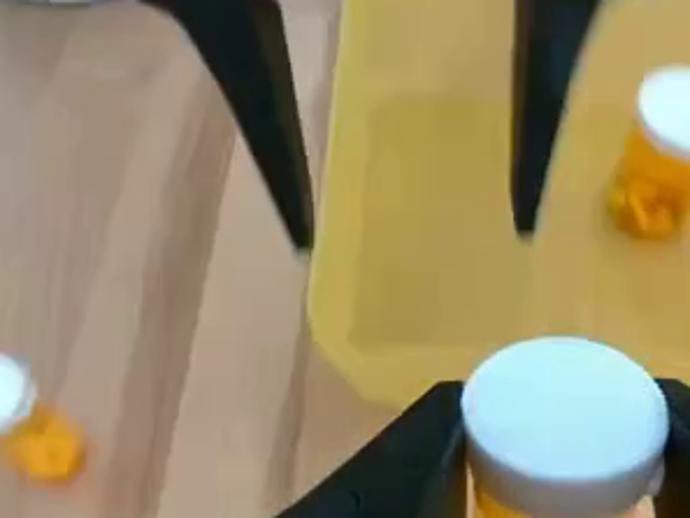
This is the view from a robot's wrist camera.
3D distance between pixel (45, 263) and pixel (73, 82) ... 11 cm
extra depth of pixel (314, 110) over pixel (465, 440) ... 29 cm
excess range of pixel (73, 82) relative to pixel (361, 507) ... 33 cm
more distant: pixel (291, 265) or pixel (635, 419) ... pixel (291, 265)
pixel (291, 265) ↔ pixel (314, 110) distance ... 9 cm
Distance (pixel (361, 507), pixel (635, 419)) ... 4 cm
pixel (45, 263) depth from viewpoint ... 34 cm
